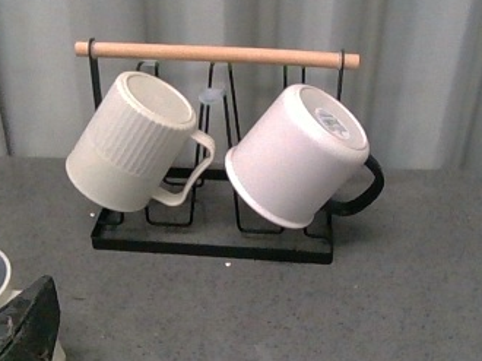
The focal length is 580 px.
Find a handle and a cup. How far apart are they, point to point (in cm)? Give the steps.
Handle: pixel (171, 198), depth ≈ 52.6 cm
Cup: pixel (136, 135), depth ≈ 46.1 cm
Difference across the image ≈ 5.8 cm
Depth difference = 52.6 - 46.1 = 6.5 cm
Total distance = √(difference across the image² + depth difference²) = √(5.8² + 6.5²) = 8.7 cm
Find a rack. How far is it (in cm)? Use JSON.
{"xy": [213, 225], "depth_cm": 57.9}
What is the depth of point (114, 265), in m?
0.530
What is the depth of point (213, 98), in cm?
47.7
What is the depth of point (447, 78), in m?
0.636
